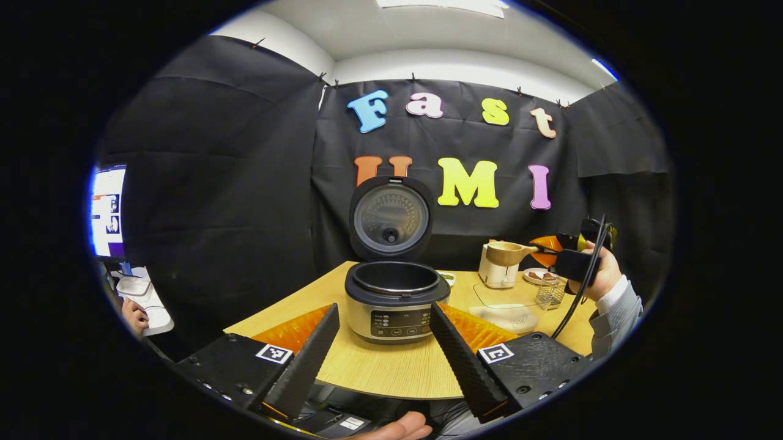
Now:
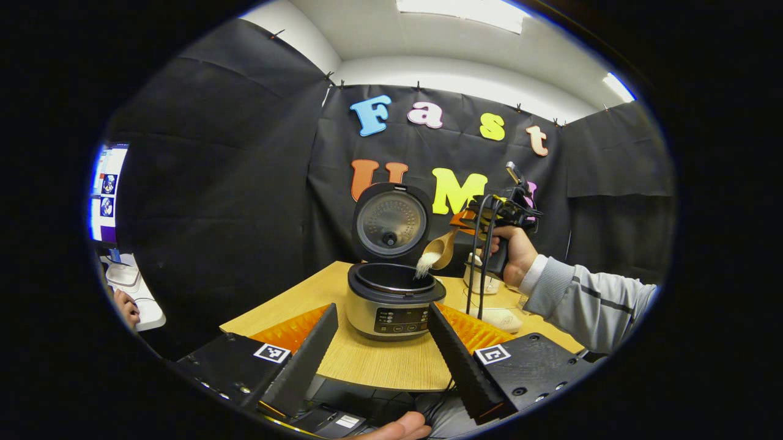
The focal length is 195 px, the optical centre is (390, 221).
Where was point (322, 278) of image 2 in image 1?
[330, 279]
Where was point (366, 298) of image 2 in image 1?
[361, 301]
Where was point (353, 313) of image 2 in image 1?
[351, 316]
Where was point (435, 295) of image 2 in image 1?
[437, 295]
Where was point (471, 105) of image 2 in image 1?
[470, 92]
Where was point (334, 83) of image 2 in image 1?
[329, 83]
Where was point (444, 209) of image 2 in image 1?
[454, 200]
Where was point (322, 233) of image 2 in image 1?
[332, 234]
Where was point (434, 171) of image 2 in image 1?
[440, 161]
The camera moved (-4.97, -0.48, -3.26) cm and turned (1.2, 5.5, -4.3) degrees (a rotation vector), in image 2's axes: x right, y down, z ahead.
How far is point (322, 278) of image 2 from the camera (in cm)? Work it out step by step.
In image 1: (330, 279)
Lens distortion: too large to triangulate
Estimated depth ~ 70.9 cm
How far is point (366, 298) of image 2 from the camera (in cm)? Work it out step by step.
In image 1: (361, 301)
Lens distortion: too large to triangulate
Estimated depth ~ 33.4 cm
